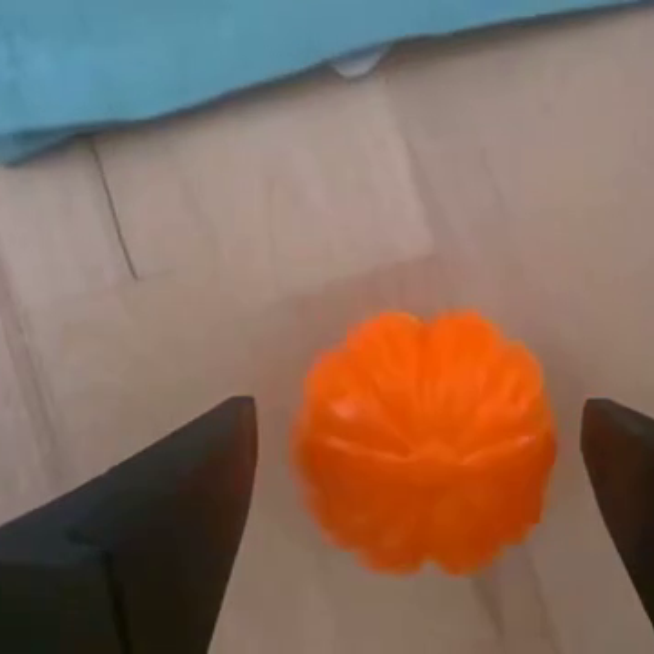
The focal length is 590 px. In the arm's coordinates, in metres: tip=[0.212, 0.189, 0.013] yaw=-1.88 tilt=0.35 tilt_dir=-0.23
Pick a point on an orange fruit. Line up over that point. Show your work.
Orange fruit: at (426, 436)
Where the gripper would land: (436, 425)
Error right in the picture ≈ -0.002 m
Error up in the picture ≈ 0.000 m
Picture right, in the arm's axes = (cos(yaw), sin(yaw)) = (cos(-1.88), sin(-1.88)) = (-0.304, -0.953)
Picture up, in the arm's axes = (-sin(yaw), cos(yaw)) = (0.953, -0.304)
Move = error right × picture right + error up × picture up = -0.002 × (-0.304, -0.953) + 0.000 × (0.953, -0.304) = (0.001, 0.002) m
Goal = tip + move = (0.212, 0.189) + (0.001, 0.002) = (0.213, 0.191) m
Distance to move = √(0.001² + 0.002²) = 0.002 m
Lined up before the move (within 0.02 m)? 0.002 < 0.02, so yes
